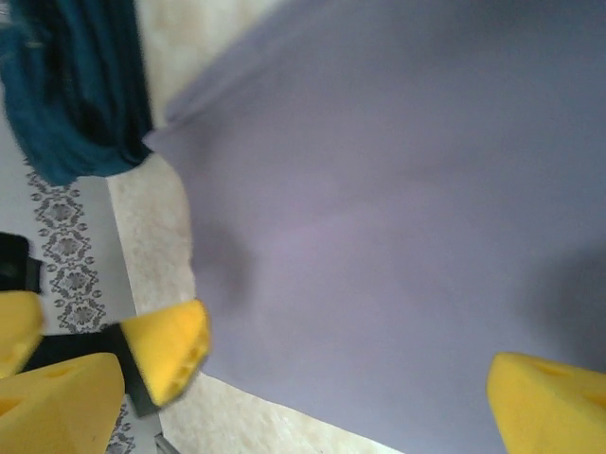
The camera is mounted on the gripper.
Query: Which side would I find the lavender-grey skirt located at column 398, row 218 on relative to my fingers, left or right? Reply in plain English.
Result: Confirmed: right.
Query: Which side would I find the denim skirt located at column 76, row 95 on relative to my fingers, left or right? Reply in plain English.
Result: Confirmed: left.
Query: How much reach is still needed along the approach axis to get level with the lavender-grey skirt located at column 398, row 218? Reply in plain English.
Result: 8.5 cm ahead.
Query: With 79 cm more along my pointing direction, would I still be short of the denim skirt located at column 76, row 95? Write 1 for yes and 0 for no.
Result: 0
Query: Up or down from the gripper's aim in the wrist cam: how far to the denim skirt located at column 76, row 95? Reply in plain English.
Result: Around 3.5 cm up, I think.
